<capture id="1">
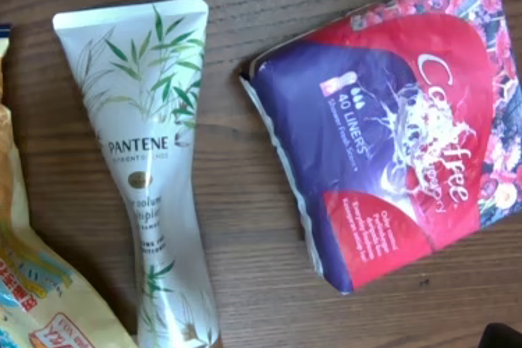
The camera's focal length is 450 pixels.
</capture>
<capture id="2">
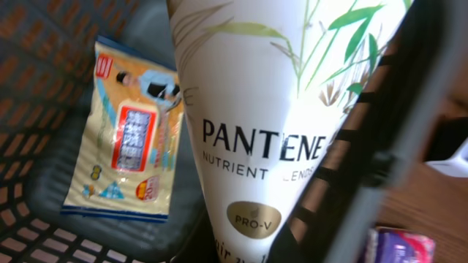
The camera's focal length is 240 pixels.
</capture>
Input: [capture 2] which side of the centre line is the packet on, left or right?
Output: left
